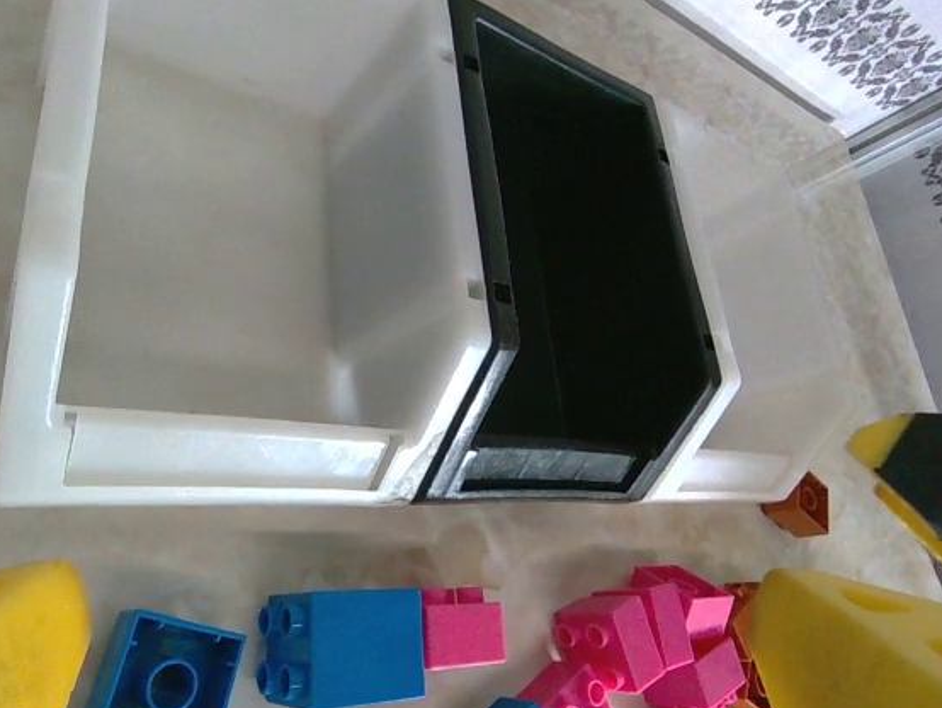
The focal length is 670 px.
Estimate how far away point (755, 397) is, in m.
0.37
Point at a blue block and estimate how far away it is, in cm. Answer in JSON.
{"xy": [158, 700], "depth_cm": 17.3}
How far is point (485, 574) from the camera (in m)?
0.27
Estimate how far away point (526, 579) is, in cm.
27.8
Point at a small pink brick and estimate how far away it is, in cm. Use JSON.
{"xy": [461, 623], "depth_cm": 21.7}
